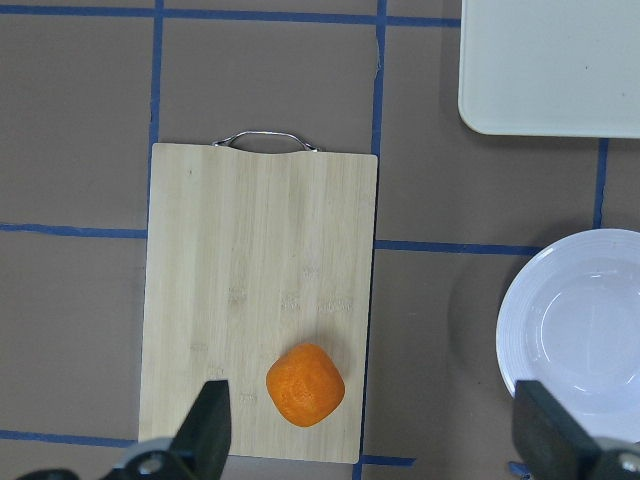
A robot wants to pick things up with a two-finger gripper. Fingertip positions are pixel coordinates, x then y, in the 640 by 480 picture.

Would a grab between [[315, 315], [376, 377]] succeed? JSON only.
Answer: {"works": false, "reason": "misses"}

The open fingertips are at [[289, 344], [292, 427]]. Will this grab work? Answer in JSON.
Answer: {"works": true}

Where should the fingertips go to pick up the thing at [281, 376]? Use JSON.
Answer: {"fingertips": [[268, 407], [341, 358]]}

